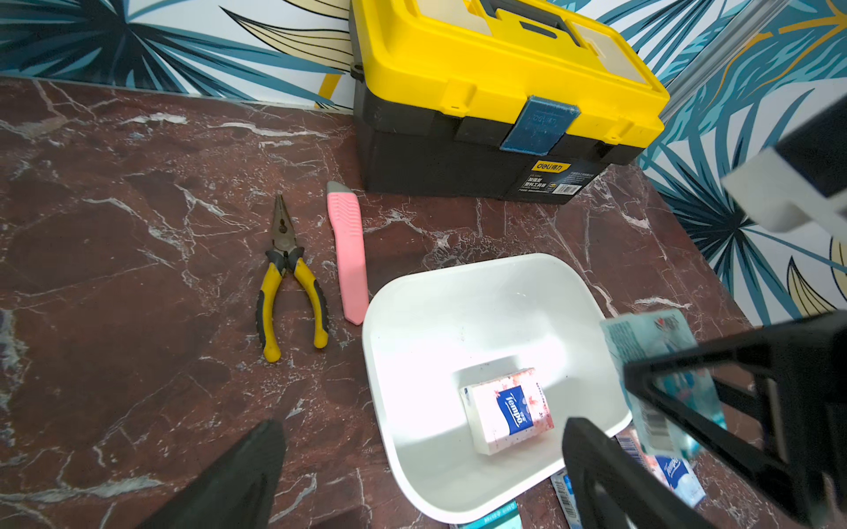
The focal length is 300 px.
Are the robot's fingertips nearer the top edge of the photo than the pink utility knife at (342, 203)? no
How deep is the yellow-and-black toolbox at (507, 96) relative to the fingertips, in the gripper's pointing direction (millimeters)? about 242 mm
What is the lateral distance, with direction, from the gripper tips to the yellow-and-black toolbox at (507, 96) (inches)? 3 in right
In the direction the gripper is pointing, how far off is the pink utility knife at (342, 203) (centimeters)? about 26 cm
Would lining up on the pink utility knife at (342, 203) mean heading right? no
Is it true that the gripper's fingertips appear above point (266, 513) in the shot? yes
